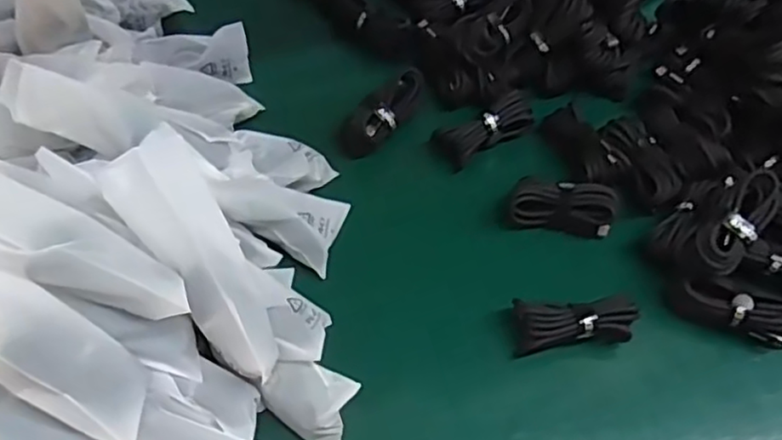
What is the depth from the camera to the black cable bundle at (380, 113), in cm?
51.7
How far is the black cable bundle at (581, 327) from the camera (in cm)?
42.7
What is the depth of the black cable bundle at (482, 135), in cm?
51.0
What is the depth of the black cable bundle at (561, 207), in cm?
46.8
